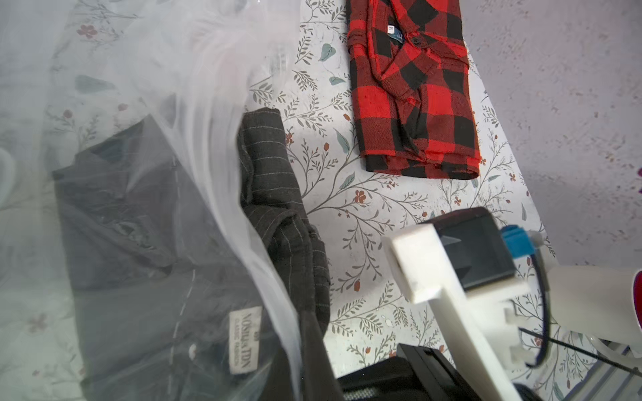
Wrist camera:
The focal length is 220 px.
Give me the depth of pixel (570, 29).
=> About 13.0 inches.
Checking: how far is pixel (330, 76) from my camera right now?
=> About 10.9 inches.
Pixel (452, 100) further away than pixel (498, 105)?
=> No.
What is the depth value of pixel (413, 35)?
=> About 12.4 inches.
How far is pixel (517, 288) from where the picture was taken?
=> About 3.4 inches.
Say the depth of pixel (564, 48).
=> About 13.3 inches.
